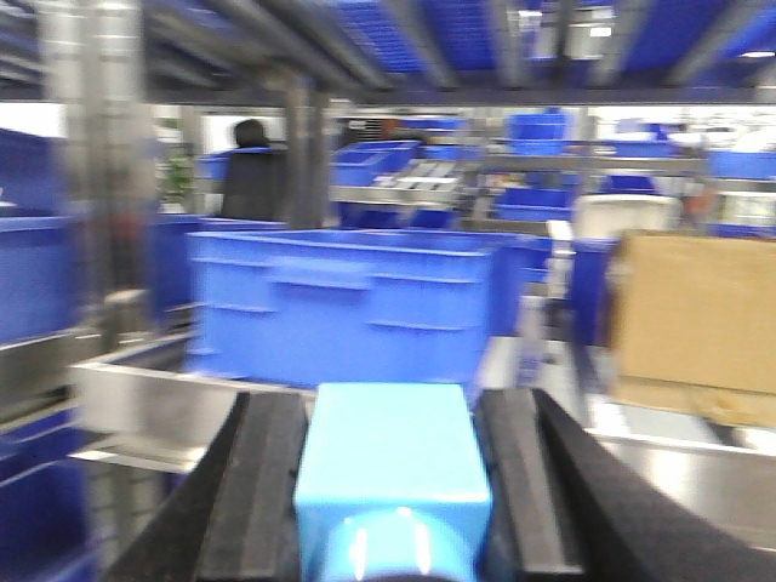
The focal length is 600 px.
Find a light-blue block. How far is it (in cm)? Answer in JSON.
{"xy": [391, 455], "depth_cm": 9.5}
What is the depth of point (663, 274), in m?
0.64
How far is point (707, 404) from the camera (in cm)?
64.3
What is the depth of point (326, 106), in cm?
118.1
